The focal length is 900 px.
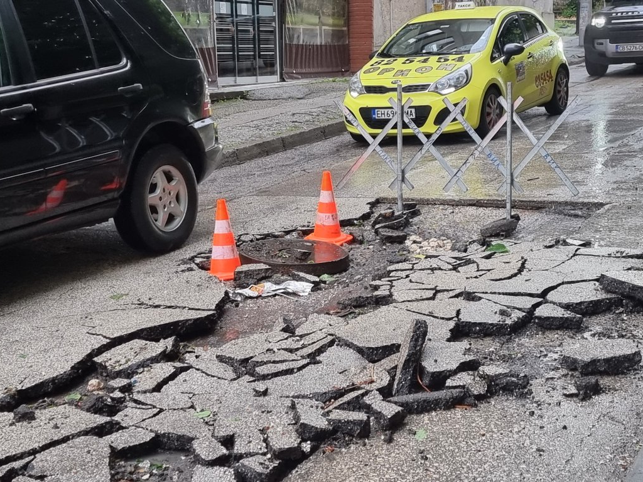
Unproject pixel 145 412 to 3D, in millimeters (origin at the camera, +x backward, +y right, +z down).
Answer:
(-3851, -742, 724)

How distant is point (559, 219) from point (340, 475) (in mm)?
4410

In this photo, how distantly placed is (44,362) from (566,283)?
295 centimetres

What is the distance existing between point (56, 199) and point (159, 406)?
2300 millimetres

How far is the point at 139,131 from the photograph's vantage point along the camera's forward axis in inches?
249

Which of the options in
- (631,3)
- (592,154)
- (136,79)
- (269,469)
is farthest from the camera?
(631,3)

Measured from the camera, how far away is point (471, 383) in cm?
399

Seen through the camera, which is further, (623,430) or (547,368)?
(547,368)

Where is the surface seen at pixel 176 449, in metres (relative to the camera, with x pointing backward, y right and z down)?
(-3.59, -0.57, 0.82)

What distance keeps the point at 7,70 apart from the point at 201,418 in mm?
2912

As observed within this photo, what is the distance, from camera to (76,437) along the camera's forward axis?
3.63 m

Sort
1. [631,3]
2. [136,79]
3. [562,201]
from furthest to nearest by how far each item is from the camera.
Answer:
[631,3]
[562,201]
[136,79]

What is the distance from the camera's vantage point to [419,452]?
3479 millimetres

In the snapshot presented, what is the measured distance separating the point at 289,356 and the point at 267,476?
114 cm

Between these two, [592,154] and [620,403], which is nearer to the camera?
[620,403]

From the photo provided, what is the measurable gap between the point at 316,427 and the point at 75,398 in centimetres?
122

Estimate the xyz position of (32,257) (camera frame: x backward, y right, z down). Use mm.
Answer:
(-6725, -2124, 118)

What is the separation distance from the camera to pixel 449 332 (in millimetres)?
4667

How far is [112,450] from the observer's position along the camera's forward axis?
3.53 metres

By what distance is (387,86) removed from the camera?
1135 cm

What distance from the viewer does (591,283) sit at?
207 inches

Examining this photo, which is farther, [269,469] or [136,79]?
[136,79]

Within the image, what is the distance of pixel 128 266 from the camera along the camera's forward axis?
21.0 feet
